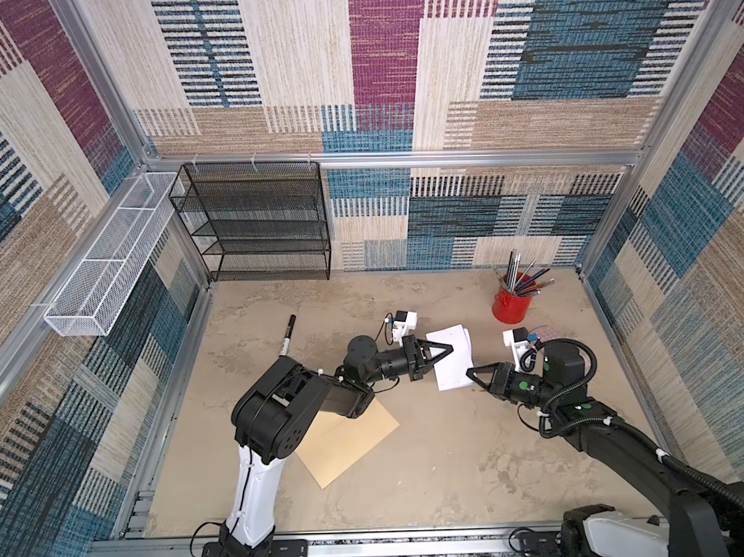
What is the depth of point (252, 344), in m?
1.07
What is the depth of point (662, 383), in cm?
94.3
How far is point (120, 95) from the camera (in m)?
0.83
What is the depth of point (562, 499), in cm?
82.0
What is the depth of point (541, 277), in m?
1.03
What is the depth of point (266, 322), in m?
1.11
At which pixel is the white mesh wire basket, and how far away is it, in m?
(92, 298), 0.715 m
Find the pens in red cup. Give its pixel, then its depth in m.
(521, 281), 1.068 m
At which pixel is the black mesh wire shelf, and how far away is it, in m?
(245, 217), 1.109 m
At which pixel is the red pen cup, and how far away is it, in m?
(509, 306), 1.066 m
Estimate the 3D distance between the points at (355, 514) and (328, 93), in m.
0.88
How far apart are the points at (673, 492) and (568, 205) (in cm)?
83.3
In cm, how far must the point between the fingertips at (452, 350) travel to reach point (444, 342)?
2.2
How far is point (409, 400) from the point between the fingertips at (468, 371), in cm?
18.8
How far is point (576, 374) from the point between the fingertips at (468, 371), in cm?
22.7
